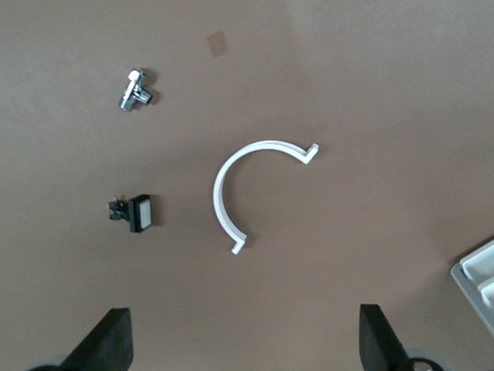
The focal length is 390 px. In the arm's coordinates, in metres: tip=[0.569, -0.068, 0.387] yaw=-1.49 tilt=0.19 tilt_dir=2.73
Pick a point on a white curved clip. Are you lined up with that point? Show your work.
White curved clip: pixel (294, 151)
Going straight down, the gripper lands at: (288, 143)
Error right in the image ≈ 0.008 m
Error up in the image ≈ -0.009 m
Image right, in the arm's axes = (cos(yaw), sin(yaw)) = (cos(-1.49), sin(-1.49)) = (0.081, -0.997)
Image up, in the arm's axes = (-sin(yaw), cos(yaw)) = (0.997, 0.081)
Move = error right * image right + error up * image up = 0.008 * (0.081, -0.997) + (-0.009) * (0.997, 0.081) = (-0.008, -0.009) m
New position = tip + move = (0.569, -0.068) + (-0.008, -0.009) = (0.561, -0.077) m
Distance to move = sqrt((-0.008)^2 + (-0.009)^2) = 0.012 m
Lined up (within 0.02 m)? 0.012 < 0.02, so yes
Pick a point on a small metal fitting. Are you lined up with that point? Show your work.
Small metal fitting: pixel (134, 93)
Going straight down, the gripper lands at: (288, 143)
Error right in the image ≈ -0.211 m
Error up in the image ≈ 0.072 m
Image right, in the arm's axes = (cos(yaw), sin(yaw)) = (cos(-1.49), sin(-1.49)) = (0.081, -0.997)
Image up, in the arm's axes = (-sin(yaw), cos(yaw)) = (0.997, 0.081)
Move = error right * image right + error up * image up = -0.211 * (0.081, -0.997) + 0.072 * (0.997, 0.081) = (0.055, 0.216) m
New position = tip + move = (0.569, -0.068) + (0.055, 0.216) = (0.624, 0.148) m
Distance to move = sqrt(0.055^2 + 0.216^2) = 0.223 m
Lined up (within 0.02 m)? 0.223 >= 0.02, so no
